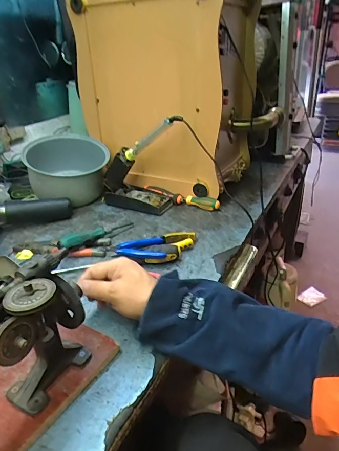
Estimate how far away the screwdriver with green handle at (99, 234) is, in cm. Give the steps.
Endpoints: (56, 243), (132, 226)
Actual size ≈ 15.9 cm
Size in pixels = √((132 - 56)² + (243 - 226)²) = 78 px
Focal length ≈ 350 px
Depth = focal length × actual size / size in pixels = 350 × 15.9 / 78 = 71.3 cm
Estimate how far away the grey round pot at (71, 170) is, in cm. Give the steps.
Endpoints: (21, 155), (110, 155)
Actual size ≈ 23.9 cm
Size in pixels = 110 - 21 = 89 px
Depth = focal length × actual size / size in pixels = 350 × 23.9 / 89 = 94.0 cm
